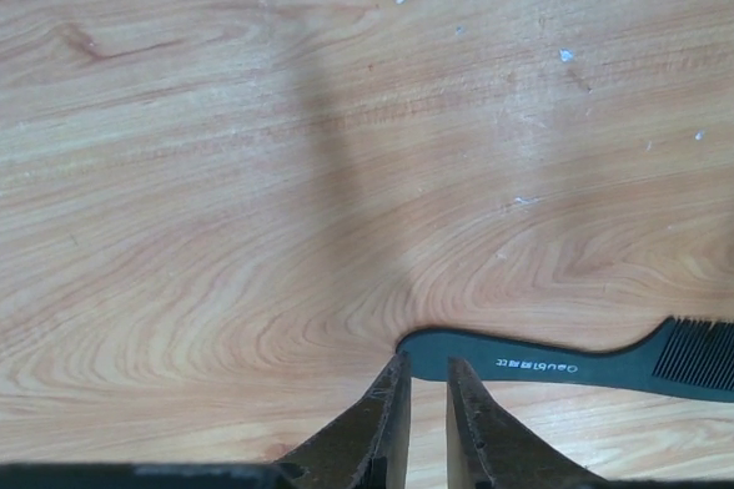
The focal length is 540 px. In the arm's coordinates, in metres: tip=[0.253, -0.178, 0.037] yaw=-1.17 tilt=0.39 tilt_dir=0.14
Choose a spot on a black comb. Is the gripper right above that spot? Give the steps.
Black comb: at (708, 361)
Spot straight below the gripper: (418, 313)
Error right in the image ≈ 0.108 m
Error up in the image ≈ -0.025 m
Image right, in the arm's axes = (cos(yaw), sin(yaw)) = (cos(-1.17), sin(-1.17)) = (0.390, -0.921)
Image up, in the arm's axes = (-sin(yaw), cos(yaw)) = (0.921, 0.390)
Move = error right × image right + error up × image up = 0.108 × (0.390, -0.921) + (-0.025) × (0.921, 0.390) = (0.019, -0.109) m
Target = tip + move = (0.253, -0.178) + (0.019, -0.109) = (0.272, -0.287) m
Distance to move = √(0.019² + (-0.109)²) = 0.111 m
Lined up (within 0.02 m)? 0.111 ≥ 0.02, so no
